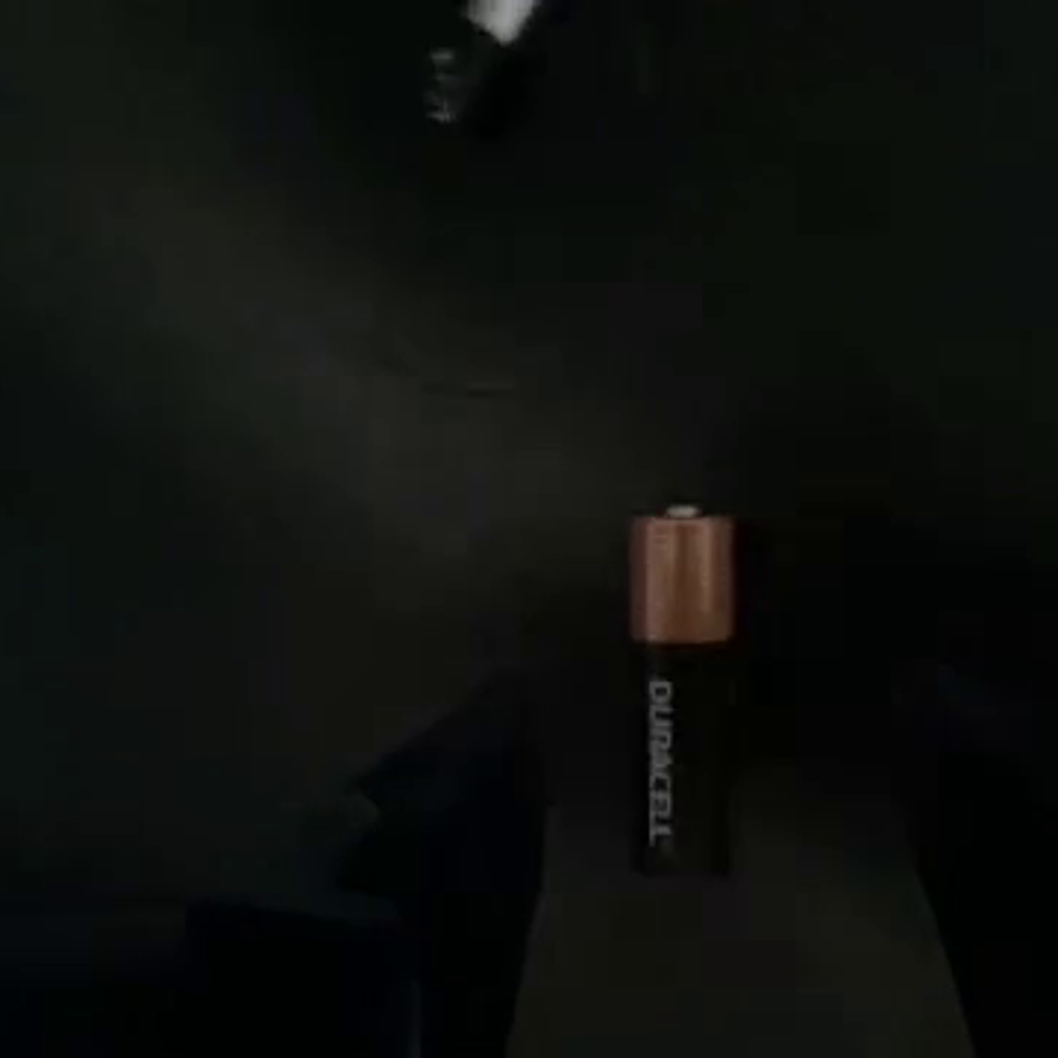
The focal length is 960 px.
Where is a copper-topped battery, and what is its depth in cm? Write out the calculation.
Position in the image: (677, 542)
Endpoints: (681, 506), (681, 642)
Size in the image = 642 - 506 = 136 px
Real size ~ 1.8 cm
Depth = focal length * real size / size in the image = 960 * 1.8 / 136 = 12.7 cm
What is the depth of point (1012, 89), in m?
0.128
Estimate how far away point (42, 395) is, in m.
0.161
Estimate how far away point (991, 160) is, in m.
0.129
